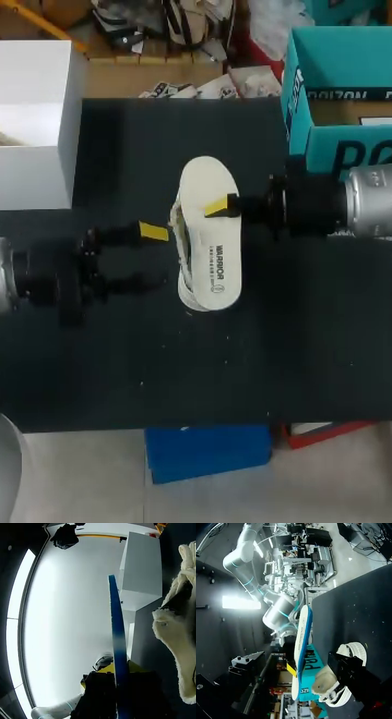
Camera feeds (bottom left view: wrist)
The camera sees point x=65, y=612 at a depth of 1.6 meters.
The actual distance between point x=67, y=572 and point x=107, y=645 is close to 1.3 meters.
In camera coordinates, point x=81, y=648 has a depth of 1.6 meters.
Seen from the camera, point x=72, y=590 lies at a depth of 1.6 meters.
From the camera's viewpoint, the closer of point x=32, y=596 and point x=120, y=552 is point x=120, y=552.
The range from the camera to point x=107, y=645 is 1.6 meters.
From the viewpoint of this photo, point x=67, y=572 is 1.6 meters away.
